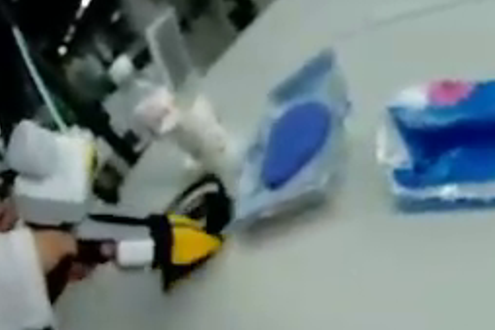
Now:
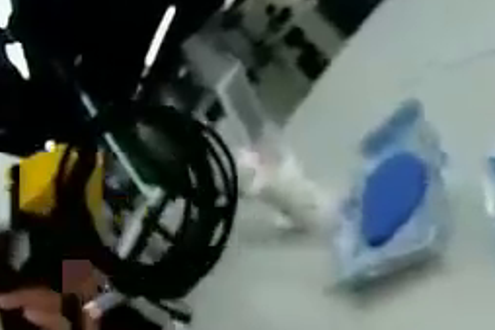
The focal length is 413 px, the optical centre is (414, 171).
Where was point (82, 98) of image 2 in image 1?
[15, 34]
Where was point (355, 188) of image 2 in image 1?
[261, 132]
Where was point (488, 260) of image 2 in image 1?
[375, 207]
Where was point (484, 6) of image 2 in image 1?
out of view
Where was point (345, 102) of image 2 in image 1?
[267, 52]
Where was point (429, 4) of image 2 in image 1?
out of view
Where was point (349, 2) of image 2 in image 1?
out of view
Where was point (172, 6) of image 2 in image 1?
out of view
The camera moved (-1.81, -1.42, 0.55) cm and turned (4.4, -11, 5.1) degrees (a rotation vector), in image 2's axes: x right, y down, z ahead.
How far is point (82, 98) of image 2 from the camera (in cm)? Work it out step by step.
In image 1: (15, 34)
Lens distortion: too large to triangulate
Estimated depth ≈ 60.9 cm
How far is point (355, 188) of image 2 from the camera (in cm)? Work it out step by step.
In image 1: (261, 132)
Lens distortion: too large to triangulate
Estimated depth ≈ 44.1 cm
